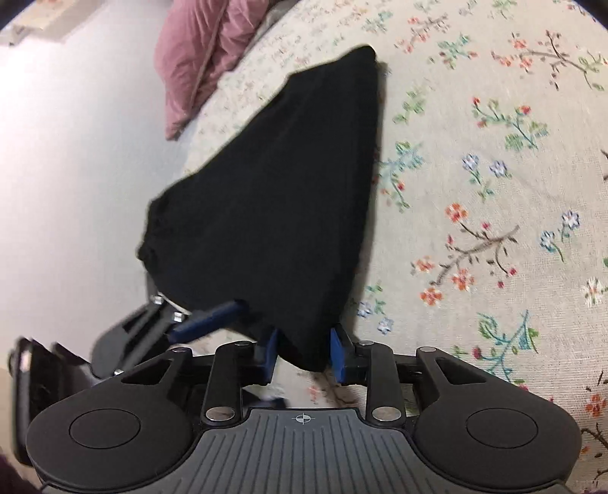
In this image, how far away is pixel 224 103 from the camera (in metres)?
0.590

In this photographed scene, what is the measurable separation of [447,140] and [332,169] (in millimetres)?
81

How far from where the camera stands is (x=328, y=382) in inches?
6.30

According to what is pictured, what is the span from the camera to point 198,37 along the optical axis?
23.48 inches

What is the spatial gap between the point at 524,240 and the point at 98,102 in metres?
1.965

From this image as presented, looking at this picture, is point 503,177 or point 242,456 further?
point 503,177

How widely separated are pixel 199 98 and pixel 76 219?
3.218ft

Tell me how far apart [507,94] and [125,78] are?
2015 millimetres

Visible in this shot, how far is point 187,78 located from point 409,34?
81.6 cm

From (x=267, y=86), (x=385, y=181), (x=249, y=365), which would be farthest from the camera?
(x=267, y=86)

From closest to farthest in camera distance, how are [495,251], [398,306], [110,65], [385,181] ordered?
[495,251] → [398,306] → [385,181] → [110,65]

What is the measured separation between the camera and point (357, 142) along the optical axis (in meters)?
0.177

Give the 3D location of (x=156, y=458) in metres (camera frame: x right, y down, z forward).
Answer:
(-0.030, 0.039, 0.041)

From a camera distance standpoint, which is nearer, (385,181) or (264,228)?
(385,181)

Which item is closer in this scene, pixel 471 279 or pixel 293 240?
pixel 471 279

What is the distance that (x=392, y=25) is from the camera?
0.199 m

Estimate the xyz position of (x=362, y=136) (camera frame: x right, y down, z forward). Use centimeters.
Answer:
(3.9, -8.6, 17.8)

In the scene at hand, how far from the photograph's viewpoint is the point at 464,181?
0.131 m

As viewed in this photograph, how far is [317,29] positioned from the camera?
32.9 cm

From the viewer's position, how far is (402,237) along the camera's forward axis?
0.517 ft

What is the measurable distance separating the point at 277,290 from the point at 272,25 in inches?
29.57

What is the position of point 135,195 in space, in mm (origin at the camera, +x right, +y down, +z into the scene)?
(-947, -378, 1347)

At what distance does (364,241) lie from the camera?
17.6 cm
